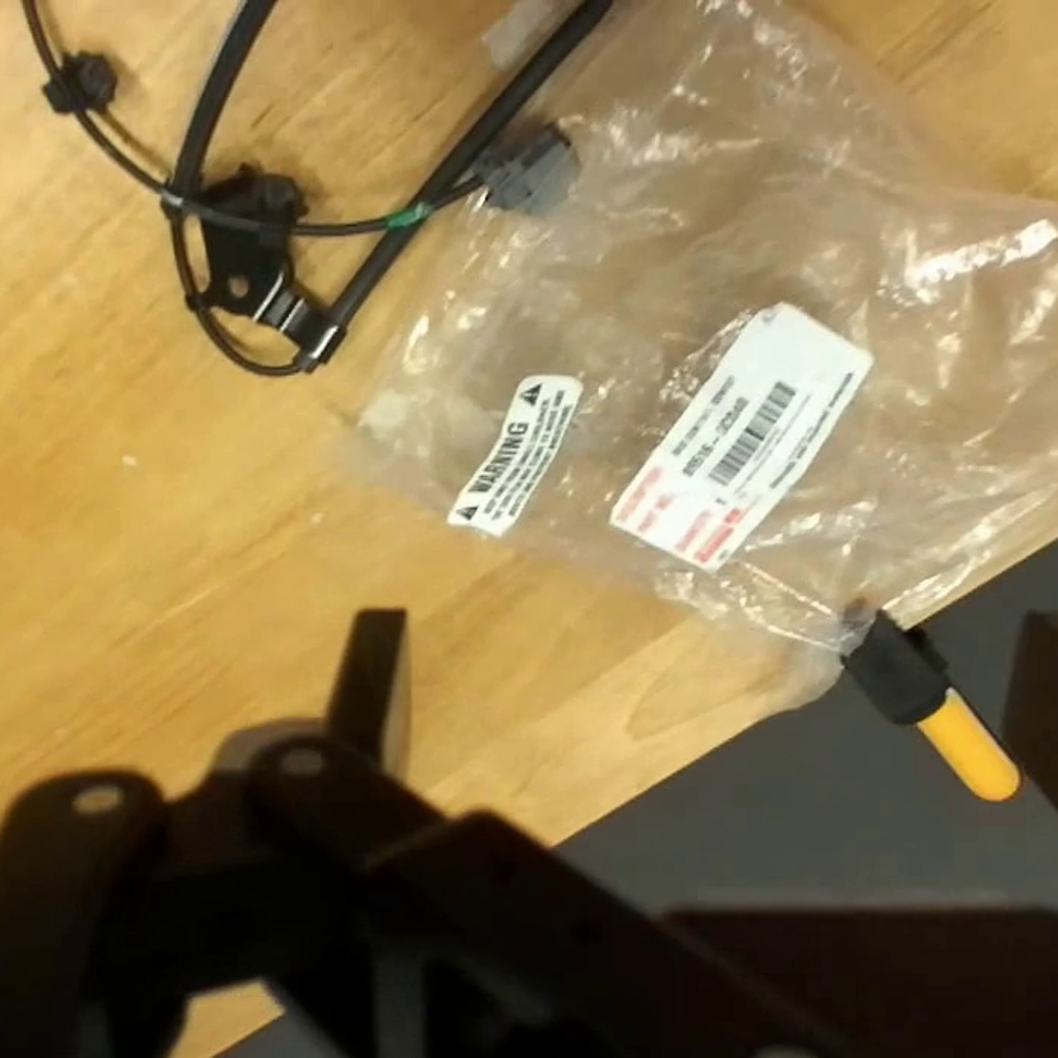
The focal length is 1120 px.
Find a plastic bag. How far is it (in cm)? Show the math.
Location: (776, 253)
Edge pixels: (652, 586), (966, 173)
Size in the image = sqrt((966 - 652)^2 + (586 - 173)^2) = 519 px
Physical size ≈ 19.5 cm
Distance = focal length * physical size / size in the image = 1120 * 19.5 / 519 = 42.1 cm
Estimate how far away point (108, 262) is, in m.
0.397
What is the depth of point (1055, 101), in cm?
38.3
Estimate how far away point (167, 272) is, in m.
0.400
